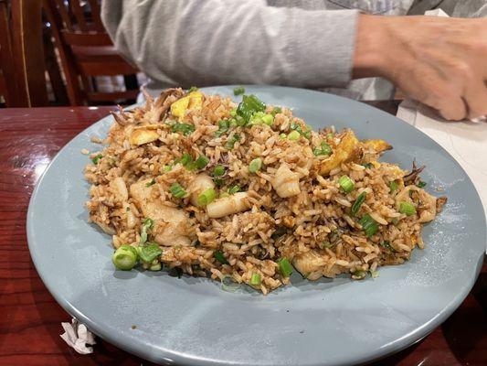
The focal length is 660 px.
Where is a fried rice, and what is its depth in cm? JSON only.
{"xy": [252, 193], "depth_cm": 45.2}
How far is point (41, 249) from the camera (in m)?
0.42
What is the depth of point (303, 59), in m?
0.59
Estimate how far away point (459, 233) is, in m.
0.45
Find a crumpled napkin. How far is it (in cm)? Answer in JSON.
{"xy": [78, 337], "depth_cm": 41.7}
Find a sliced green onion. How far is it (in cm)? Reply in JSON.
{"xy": [249, 107], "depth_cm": 50.3}
